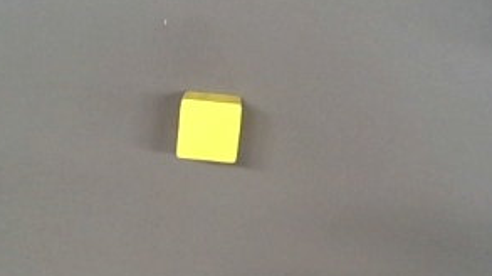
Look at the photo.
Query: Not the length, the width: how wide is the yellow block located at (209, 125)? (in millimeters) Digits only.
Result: 49
